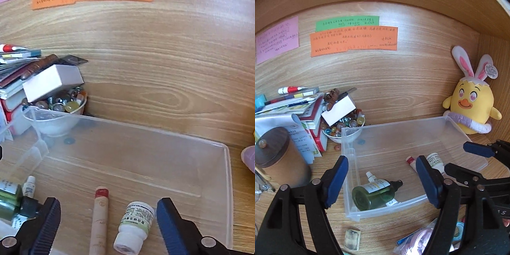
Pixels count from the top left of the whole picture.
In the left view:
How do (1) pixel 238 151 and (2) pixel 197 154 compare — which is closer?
(2) pixel 197 154

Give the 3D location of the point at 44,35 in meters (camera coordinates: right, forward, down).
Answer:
(-0.144, 0.320, -0.171)

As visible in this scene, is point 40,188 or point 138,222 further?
point 40,188

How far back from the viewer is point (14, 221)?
0.571 ft

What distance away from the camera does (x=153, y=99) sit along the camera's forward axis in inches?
13.00

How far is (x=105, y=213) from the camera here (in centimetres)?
19.8

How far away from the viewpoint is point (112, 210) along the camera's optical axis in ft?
0.71

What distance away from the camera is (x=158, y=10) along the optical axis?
9.97 inches

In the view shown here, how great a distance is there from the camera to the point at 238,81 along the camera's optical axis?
0.27 m

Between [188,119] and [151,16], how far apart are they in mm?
173

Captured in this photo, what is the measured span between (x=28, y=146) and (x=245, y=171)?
0.33m

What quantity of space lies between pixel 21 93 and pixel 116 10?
206 millimetres

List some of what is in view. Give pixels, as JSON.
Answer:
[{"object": "clear bin", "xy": [226, 197]}]

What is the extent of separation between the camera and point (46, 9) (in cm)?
29.1

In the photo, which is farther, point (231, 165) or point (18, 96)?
point (18, 96)

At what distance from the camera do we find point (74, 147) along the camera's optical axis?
0.914 ft

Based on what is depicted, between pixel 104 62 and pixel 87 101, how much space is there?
0.270 ft

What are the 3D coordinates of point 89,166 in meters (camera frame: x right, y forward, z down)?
(-0.053, 0.276, 0.053)
